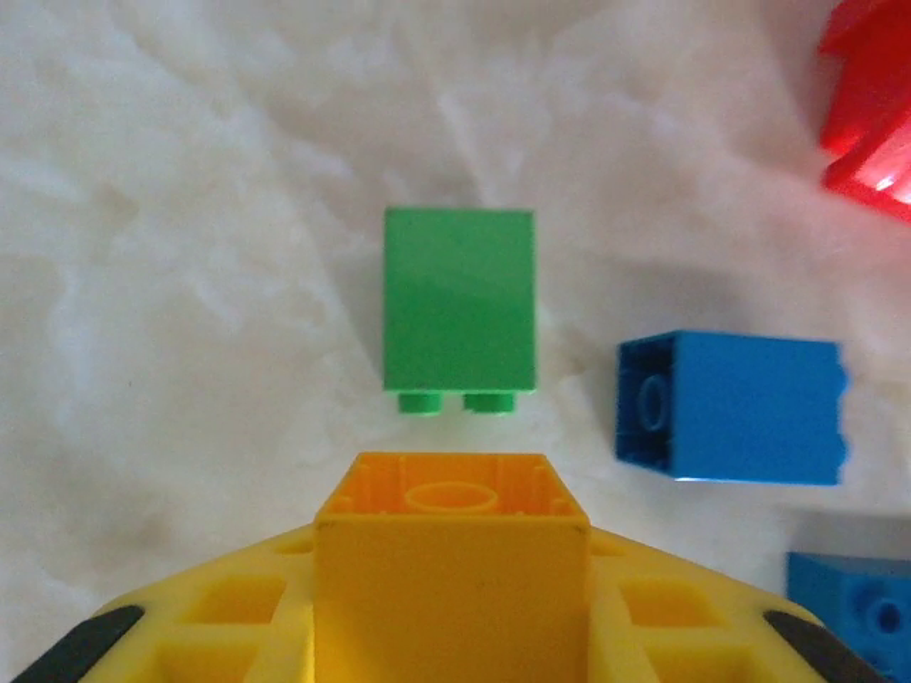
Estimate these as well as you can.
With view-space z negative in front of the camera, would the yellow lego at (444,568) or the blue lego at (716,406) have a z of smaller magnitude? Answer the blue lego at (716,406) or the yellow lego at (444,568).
the yellow lego
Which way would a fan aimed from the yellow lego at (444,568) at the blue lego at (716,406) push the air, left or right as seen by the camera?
right
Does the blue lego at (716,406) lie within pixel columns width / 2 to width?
yes
